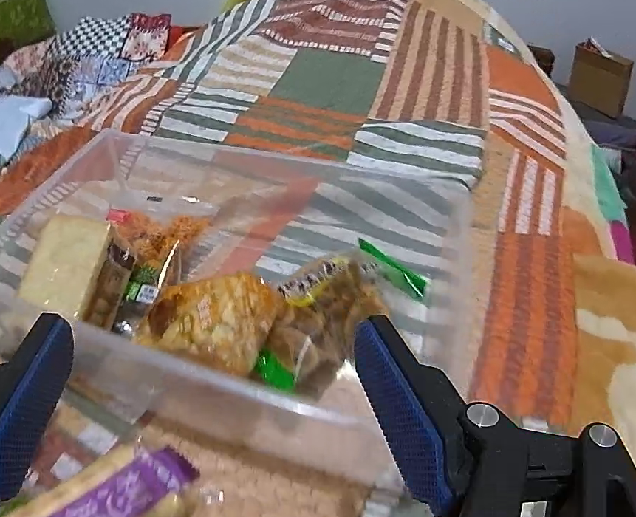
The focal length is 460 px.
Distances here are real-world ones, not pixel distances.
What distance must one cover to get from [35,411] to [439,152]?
385 millimetres

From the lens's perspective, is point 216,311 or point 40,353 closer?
point 40,353

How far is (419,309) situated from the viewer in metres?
0.288

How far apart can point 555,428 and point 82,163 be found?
343 mm

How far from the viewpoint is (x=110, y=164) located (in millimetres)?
310

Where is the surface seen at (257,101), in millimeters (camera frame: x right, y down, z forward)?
(-60, -164, 458)

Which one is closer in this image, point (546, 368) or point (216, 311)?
point (216, 311)

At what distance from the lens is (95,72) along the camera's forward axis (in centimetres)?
87.8

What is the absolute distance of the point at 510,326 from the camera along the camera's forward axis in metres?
0.276

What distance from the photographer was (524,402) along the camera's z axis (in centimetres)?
23.9

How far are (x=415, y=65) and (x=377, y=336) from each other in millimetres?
463

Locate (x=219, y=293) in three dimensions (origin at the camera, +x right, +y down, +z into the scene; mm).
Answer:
(-46, 17, 215)

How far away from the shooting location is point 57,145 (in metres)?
0.437

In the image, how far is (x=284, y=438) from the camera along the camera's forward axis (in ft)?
0.634

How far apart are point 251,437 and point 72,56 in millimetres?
1022

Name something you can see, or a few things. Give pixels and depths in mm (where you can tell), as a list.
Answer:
- pale yellow cracker packet [66, 262]: 227 mm
- green strip [335, 295]: 226 mm
- orange shredded snack [162, 236]: 285 mm
- clear plastic box [464, 251]
- orange snack bag [217, 321]: 203 mm

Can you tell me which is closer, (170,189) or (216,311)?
(216,311)

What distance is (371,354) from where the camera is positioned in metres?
0.108
